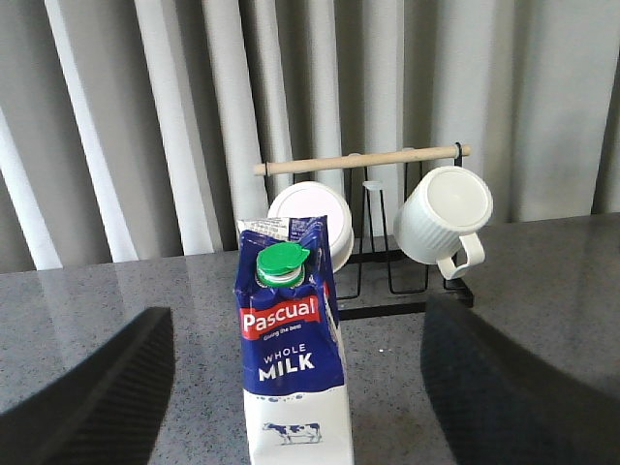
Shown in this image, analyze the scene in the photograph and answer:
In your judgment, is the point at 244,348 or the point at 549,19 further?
the point at 549,19

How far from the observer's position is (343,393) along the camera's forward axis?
311 millimetres

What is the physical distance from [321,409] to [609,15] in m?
0.63

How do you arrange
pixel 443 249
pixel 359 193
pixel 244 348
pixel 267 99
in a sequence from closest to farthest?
1. pixel 244 348
2. pixel 443 249
3. pixel 267 99
4. pixel 359 193

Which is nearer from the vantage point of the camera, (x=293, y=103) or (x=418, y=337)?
(x=418, y=337)

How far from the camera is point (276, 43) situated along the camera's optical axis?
0.58 meters

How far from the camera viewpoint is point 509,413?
0.07 metres

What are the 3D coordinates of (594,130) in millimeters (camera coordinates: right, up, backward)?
(411, 117, -695)

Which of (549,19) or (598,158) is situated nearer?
(549,19)

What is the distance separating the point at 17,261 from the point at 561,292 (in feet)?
2.55

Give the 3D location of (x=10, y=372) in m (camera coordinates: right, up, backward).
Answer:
(-0.319, -0.171, -0.507)

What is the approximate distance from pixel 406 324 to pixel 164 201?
1.314 ft

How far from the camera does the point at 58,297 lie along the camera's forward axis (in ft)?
2.08

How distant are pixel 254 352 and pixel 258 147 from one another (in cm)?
40.2

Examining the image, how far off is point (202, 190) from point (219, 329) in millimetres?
221

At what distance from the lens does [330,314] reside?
1.001 feet

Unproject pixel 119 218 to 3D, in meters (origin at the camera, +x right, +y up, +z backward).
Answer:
(-0.272, -0.010, -0.681)

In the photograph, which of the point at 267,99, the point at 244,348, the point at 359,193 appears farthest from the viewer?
the point at 359,193

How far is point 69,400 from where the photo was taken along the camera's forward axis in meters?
0.07

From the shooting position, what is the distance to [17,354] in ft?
1.75

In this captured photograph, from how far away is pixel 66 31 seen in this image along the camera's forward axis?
22.79 inches

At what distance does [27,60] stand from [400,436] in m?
0.62

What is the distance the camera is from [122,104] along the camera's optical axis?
641mm
